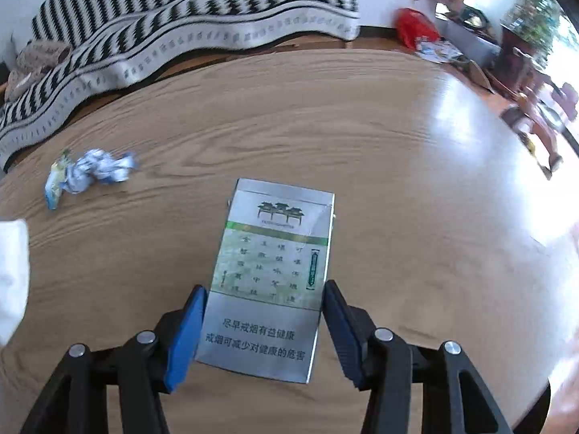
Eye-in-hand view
Operator: From this vantage point, how far off is the cigarette pack, in cm?
Robot: 11.7 centimeters
Operator: Is the cigarette pack's width under 2.5 centimeters? Write 1 for yes and 0 for no.
Robot: 0
Operator: How far is the wooden table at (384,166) from where the picture was taken, in cm?
Robot: 19.6 centimeters
